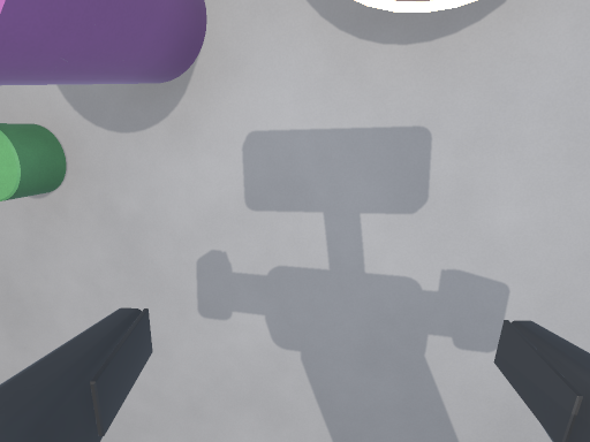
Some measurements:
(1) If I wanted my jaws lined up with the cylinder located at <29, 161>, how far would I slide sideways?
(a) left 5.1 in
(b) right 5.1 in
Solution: a
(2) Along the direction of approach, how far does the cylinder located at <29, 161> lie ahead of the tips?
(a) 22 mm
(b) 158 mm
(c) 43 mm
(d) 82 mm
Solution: d
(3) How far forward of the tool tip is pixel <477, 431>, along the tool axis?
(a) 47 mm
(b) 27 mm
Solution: a
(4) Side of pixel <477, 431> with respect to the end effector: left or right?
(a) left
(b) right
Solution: b
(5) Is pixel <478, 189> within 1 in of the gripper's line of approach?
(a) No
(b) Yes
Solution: a
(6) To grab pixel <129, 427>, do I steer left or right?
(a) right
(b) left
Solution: b
